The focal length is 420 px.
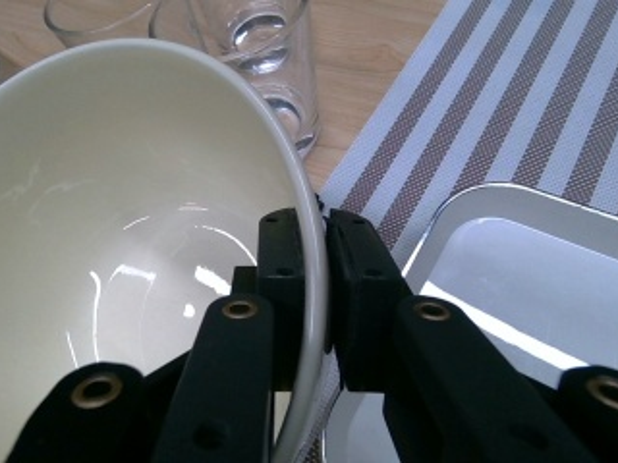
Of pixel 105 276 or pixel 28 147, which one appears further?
pixel 105 276

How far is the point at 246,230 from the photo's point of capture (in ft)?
0.416

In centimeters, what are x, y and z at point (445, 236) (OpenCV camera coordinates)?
(6.2, 0.2, 19.7)

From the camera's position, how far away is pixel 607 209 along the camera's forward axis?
0.655 feet

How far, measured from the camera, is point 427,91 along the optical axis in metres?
0.251

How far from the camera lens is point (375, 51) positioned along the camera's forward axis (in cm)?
27.5

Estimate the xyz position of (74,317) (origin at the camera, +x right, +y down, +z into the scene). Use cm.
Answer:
(-7.3, 2.7, 12.6)

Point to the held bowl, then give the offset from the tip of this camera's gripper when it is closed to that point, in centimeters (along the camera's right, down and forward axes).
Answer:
(64,240), offset (-7.3, -0.4, 0.6)

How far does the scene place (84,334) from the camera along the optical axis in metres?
0.127

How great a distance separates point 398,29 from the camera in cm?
28.2

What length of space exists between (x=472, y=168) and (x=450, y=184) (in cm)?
1.4

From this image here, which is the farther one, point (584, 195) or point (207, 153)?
point (584, 195)

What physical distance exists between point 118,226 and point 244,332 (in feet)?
0.282

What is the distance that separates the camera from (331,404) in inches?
6.86

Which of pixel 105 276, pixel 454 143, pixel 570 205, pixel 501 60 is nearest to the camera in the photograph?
pixel 105 276

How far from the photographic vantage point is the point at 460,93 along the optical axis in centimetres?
24.6

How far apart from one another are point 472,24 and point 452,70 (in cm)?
4.4

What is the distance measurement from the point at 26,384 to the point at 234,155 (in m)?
0.090
